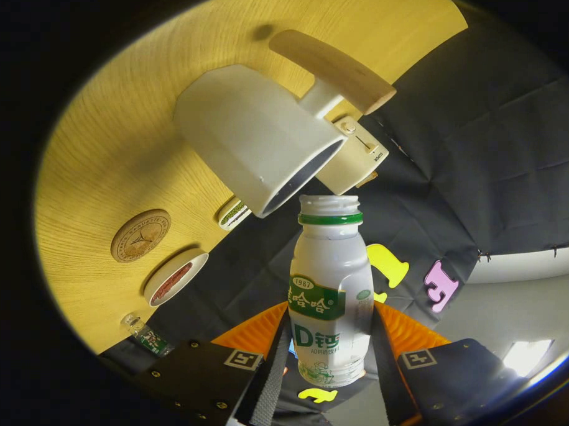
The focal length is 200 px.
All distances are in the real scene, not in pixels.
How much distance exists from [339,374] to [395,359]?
75 mm

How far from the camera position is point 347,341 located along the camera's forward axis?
0.318 feet

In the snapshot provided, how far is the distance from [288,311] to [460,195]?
1.465 meters

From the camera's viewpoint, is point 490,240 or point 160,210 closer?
point 160,210

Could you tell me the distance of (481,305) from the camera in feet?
4.428

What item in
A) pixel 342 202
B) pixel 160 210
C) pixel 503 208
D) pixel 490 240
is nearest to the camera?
pixel 342 202

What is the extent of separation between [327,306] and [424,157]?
1.315m

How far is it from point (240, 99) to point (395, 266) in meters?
1.215

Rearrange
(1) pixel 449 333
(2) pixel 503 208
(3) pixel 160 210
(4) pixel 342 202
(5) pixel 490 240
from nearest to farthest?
(4) pixel 342 202 < (3) pixel 160 210 < (2) pixel 503 208 < (5) pixel 490 240 < (1) pixel 449 333

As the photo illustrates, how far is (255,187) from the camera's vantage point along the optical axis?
123mm

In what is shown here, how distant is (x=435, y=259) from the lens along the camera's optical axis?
1103mm

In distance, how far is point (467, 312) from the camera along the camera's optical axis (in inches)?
57.52

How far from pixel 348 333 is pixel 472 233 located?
174.5 centimetres

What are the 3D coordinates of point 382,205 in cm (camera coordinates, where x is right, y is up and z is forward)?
(57.8, 5.4, 111.0)

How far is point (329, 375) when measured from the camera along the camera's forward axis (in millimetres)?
99

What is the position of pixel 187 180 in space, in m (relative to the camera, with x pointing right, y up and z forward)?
(-0.125, 0.047, 0.235)

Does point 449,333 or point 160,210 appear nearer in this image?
point 160,210

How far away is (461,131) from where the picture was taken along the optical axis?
2.277 ft

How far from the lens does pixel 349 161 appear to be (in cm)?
64.1

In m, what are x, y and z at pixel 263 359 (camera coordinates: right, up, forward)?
(-0.015, -0.074, 0.069)

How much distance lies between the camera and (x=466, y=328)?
1280 mm

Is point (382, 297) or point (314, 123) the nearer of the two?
point (314, 123)

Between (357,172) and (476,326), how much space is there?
8.548 ft
